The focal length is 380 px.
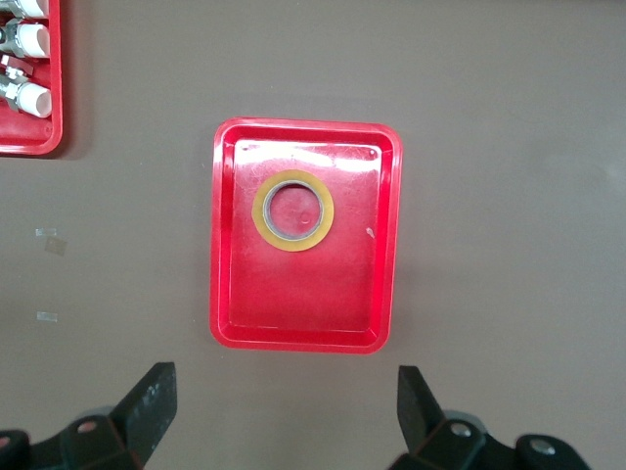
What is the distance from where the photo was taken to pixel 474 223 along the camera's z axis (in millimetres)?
570

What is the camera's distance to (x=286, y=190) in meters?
0.566

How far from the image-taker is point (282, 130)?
1.755 ft

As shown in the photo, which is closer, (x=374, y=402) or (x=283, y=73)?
(x=283, y=73)

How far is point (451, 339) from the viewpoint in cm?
58.7

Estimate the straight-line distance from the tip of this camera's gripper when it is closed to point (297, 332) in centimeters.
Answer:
42.5

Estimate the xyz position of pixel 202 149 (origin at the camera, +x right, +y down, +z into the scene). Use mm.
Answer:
(-167, -129, 560)

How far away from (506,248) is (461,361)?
19.0cm

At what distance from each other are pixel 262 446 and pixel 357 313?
0.266 metres

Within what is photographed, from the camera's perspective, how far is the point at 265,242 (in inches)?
22.55

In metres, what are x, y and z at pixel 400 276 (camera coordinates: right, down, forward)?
(0.130, 0.061, 0.578)

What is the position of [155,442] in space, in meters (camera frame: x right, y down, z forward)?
(-0.057, 0.072, 0.132)

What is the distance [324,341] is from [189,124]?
1.240ft

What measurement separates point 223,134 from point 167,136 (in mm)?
96

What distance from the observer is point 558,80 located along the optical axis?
0.551 m

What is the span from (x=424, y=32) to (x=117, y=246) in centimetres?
55.4

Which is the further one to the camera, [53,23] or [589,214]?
[589,214]

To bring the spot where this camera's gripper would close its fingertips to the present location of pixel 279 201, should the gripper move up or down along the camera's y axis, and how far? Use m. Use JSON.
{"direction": "up", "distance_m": 0.113}

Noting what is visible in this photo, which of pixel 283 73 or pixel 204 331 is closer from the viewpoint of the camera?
pixel 283 73

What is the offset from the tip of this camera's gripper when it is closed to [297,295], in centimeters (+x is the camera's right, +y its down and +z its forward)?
(-1.6, 3.0, 41.6)

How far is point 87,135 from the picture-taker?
0.558 m

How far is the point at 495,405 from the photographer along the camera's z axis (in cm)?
59.7

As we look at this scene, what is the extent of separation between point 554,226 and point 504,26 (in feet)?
0.996

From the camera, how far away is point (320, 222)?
0.524 metres

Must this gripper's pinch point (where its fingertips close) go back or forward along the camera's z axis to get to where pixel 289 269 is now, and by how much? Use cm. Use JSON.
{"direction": "forward", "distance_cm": 41.3}
